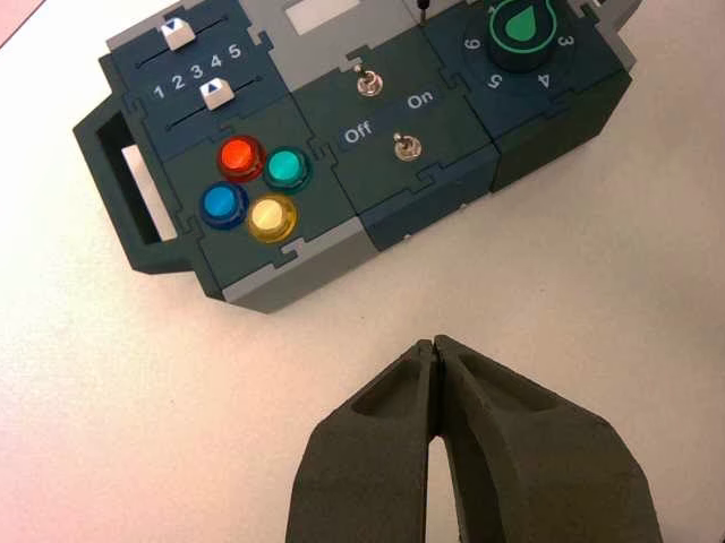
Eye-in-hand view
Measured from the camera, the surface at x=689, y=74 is 38.3 cm away.
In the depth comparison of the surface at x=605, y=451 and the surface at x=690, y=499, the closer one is the surface at x=605, y=451.
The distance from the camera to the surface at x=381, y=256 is 39.5 cm.
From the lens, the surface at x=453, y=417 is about 11.6 cm away.
